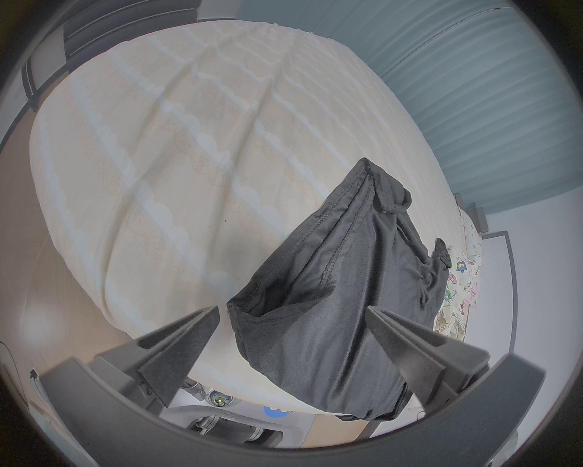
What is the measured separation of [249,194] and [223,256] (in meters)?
0.062

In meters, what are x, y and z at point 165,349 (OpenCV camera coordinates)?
(-0.048, 0.045, 0.042)

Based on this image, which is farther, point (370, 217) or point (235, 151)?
point (370, 217)

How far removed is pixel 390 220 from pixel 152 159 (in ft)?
1.051

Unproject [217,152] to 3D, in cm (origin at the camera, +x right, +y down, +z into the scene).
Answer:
(-7.1, -7.9, 13.5)

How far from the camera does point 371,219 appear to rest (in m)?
0.221

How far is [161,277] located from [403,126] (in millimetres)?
851

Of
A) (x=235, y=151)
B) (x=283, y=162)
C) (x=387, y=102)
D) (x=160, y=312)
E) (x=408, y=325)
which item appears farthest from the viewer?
(x=387, y=102)

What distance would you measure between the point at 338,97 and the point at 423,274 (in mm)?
443

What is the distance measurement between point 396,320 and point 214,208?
151 millimetres

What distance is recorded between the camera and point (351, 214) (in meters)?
0.199

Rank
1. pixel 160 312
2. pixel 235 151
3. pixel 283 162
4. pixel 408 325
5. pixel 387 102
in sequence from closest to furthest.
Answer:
pixel 408 325, pixel 160 312, pixel 235 151, pixel 283 162, pixel 387 102

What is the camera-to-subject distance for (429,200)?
16.91 inches

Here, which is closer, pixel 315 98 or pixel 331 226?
pixel 331 226

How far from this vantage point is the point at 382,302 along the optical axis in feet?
0.672

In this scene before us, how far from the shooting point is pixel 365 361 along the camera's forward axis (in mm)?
175

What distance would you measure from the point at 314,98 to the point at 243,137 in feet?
0.601

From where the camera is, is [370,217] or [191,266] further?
[370,217]

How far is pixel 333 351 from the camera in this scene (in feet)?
0.512

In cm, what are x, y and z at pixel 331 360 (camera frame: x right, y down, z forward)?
(4.8, 15.0, 15.3)

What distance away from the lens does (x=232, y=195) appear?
0.452 ft

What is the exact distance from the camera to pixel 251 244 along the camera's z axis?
139 mm

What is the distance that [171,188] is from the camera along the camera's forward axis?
0.111 m
